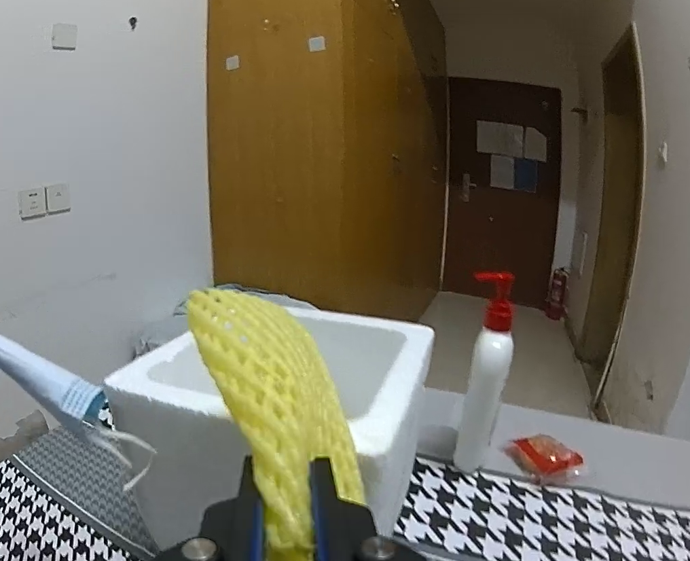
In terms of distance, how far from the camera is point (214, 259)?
1729 millimetres

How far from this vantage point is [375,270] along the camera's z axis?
1.913m

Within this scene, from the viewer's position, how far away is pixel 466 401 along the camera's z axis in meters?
0.378

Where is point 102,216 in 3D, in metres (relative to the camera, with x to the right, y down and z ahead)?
(-0.756, -0.235, 1.163)

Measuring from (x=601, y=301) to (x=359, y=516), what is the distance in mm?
2914

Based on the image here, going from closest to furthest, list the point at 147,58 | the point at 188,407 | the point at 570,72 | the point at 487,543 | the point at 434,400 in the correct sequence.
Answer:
the point at 188,407
the point at 487,543
the point at 434,400
the point at 147,58
the point at 570,72

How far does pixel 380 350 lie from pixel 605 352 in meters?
2.764

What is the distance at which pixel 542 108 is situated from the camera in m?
3.255

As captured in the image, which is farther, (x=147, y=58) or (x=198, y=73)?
(x=198, y=73)

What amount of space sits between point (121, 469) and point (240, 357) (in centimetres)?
34.9

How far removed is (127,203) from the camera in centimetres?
125.6

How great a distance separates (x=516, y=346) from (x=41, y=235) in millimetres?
2810

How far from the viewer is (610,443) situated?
42.7 cm

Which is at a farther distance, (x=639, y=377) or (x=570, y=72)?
(x=570, y=72)

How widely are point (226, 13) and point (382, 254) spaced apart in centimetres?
131.5

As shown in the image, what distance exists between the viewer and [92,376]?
115.8cm

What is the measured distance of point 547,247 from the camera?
3.521 meters

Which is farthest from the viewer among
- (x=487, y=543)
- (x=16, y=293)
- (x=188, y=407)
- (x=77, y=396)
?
(x=16, y=293)

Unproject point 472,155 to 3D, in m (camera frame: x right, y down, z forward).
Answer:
(1.181, -1.180, 3.607)

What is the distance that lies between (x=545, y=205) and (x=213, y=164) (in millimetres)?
2985

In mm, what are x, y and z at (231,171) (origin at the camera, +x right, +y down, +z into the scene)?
(-440, -451, 1598)

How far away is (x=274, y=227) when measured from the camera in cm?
158.4
